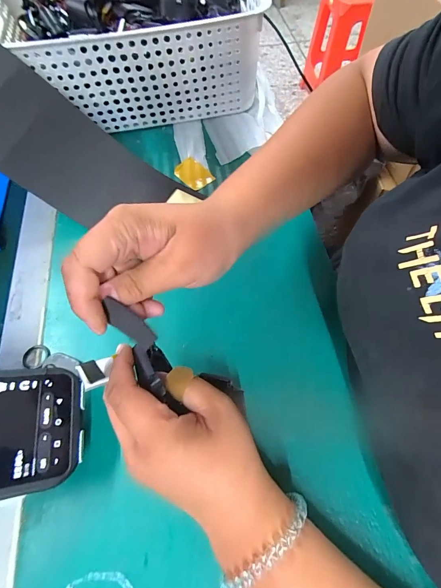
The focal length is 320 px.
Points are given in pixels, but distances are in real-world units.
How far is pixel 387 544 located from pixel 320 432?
8.4cm

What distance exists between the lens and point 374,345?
0.711 feet

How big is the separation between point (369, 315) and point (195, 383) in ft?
0.43

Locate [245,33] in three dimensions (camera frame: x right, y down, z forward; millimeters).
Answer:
(30, -303, 352)

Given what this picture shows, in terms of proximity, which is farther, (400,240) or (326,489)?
(326,489)

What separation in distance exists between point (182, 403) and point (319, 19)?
1801 mm

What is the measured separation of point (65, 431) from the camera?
9.95 inches

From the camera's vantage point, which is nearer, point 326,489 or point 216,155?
point 326,489

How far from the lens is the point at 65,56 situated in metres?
0.34

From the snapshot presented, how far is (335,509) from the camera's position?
0.796 feet

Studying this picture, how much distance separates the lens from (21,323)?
0.33 meters

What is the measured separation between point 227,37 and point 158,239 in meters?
0.31

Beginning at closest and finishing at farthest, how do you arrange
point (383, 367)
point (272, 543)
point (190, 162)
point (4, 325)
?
point (272, 543) < point (383, 367) < point (4, 325) < point (190, 162)

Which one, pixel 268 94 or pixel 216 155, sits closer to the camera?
pixel 216 155

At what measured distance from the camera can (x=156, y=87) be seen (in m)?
0.39

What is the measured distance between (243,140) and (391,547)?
0.44 meters

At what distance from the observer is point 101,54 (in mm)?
346

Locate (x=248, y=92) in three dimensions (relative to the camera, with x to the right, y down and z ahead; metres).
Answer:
(0.040, -0.280, 0.424)

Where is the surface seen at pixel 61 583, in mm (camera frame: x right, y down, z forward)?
(-109, 200, 237)

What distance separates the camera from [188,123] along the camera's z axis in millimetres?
442

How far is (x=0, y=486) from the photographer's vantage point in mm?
222

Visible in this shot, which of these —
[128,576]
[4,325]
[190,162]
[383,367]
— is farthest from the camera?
[190,162]
